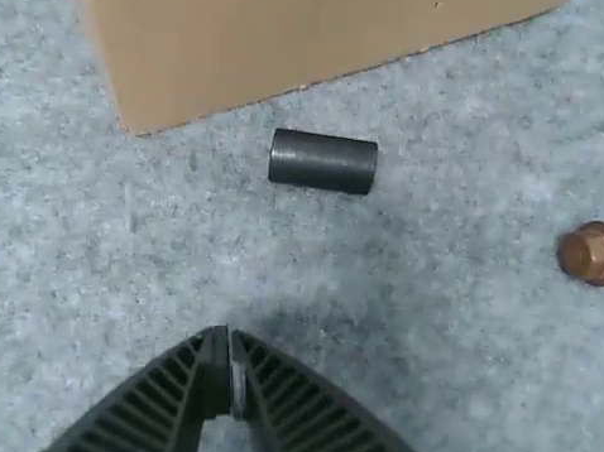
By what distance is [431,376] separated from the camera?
0.567ft

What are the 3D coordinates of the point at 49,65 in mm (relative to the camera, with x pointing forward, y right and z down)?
(214, -96, -61)

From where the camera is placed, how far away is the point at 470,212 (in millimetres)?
200

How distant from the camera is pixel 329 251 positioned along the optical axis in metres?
0.189

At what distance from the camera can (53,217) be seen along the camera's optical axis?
18.5 cm

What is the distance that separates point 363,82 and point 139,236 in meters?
0.104

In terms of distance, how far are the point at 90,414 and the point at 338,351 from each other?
0.092m

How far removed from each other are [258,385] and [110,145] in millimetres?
125

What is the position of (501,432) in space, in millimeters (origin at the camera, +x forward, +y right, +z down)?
(168, 57, 60)

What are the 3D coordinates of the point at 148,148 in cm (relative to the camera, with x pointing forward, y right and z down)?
(20.1, -5.5, -2.8)

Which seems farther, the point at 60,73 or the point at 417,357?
the point at 60,73

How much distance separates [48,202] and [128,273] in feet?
0.126

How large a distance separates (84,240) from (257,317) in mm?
62

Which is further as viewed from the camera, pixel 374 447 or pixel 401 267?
pixel 401 267

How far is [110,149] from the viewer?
0.199 m

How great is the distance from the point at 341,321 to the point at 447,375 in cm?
3.5

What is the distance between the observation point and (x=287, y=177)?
19.0 cm

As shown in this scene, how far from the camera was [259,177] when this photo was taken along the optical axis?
0.199 metres

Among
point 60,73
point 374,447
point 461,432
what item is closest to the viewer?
point 374,447

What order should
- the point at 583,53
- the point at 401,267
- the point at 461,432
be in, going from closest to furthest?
the point at 461,432, the point at 401,267, the point at 583,53

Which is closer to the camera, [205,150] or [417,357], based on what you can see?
[417,357]

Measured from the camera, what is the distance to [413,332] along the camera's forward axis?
0.586 feet

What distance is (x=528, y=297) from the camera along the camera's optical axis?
18.8cm
